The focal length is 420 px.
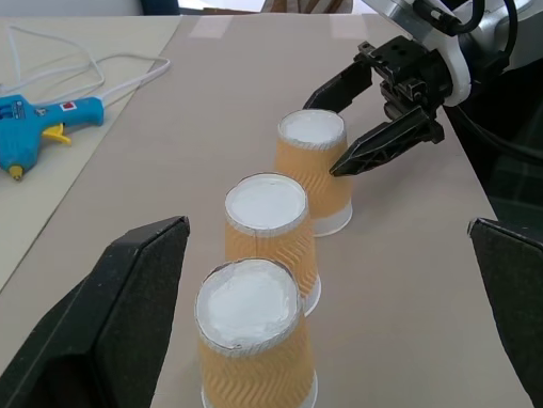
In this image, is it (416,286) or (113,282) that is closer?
(113,282)

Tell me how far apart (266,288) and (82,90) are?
0.483m

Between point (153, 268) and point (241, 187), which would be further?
point (241, 187)

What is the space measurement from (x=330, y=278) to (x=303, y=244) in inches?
2.83

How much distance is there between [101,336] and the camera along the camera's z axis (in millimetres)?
62

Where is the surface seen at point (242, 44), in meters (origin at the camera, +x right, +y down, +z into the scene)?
(-0.045, -0.249, 0.662)

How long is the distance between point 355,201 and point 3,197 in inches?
12.87

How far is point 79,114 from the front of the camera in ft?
1.574

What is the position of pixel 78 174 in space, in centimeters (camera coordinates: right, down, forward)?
(-19.1, -2.9, 42.8)

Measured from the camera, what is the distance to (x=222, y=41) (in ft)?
2.207

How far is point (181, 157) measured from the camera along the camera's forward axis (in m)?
0.440

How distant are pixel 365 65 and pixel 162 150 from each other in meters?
0.225

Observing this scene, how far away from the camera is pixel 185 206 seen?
0.382m

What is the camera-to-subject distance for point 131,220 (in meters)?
0.372

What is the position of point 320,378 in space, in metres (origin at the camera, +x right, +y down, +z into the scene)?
(0.030, 0.105, 0.253)

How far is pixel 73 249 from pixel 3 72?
1.360ft

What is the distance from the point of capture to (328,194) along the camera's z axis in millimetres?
325

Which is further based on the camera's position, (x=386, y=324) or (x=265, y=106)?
(x=265, y=106)

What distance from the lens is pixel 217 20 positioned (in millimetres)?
749

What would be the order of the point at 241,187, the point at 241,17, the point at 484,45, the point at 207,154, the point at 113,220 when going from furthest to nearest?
the point at 241,17, the point at 207,154, the point at 113,220, the point at 484,45, the point at 241,187

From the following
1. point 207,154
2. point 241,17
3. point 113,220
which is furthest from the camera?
point 241,17

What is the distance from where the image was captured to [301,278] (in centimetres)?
26.3

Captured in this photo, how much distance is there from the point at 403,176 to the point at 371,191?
0.131 ft
